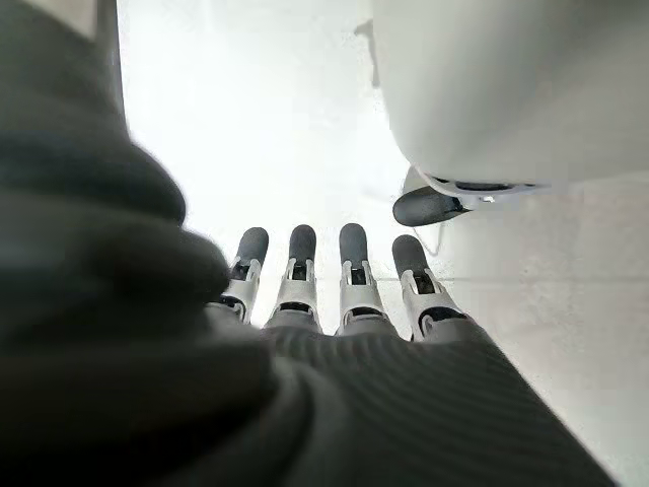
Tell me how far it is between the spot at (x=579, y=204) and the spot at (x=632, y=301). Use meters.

Around 0.157 meters.

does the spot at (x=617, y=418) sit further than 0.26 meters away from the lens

Yes.

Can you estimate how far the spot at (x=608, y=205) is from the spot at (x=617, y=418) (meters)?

Around 0.309 meters.

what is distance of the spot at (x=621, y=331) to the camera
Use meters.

Around 0.425 meters.

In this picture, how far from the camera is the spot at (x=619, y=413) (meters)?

Around 0.417 meters.

